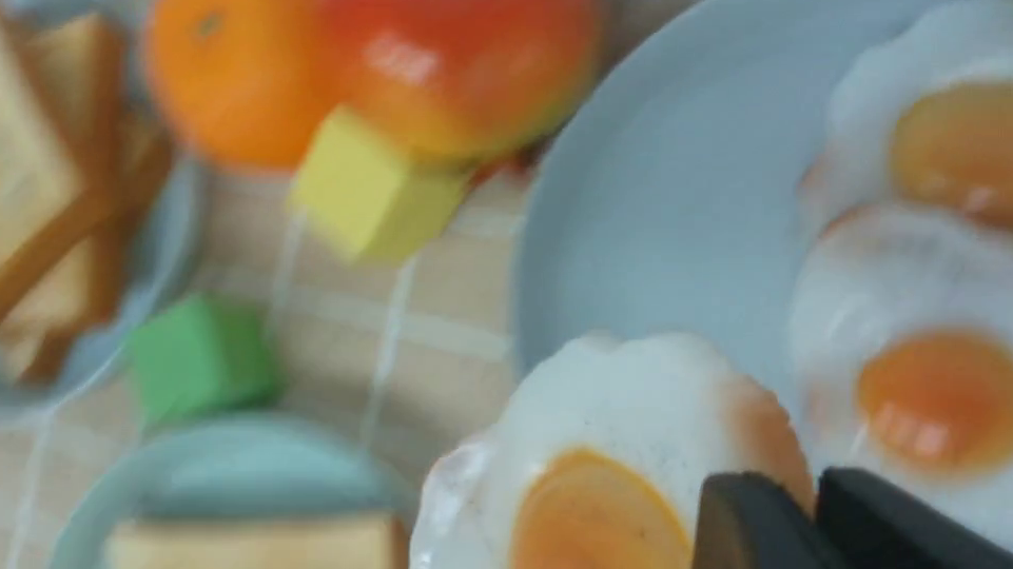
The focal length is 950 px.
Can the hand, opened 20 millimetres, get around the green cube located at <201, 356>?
nope
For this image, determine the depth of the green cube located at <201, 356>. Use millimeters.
312 millimetres
